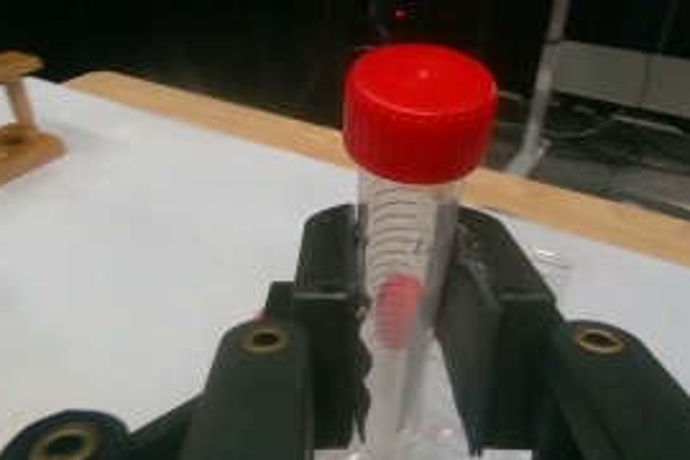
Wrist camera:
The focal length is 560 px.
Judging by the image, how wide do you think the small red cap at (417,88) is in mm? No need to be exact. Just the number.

16

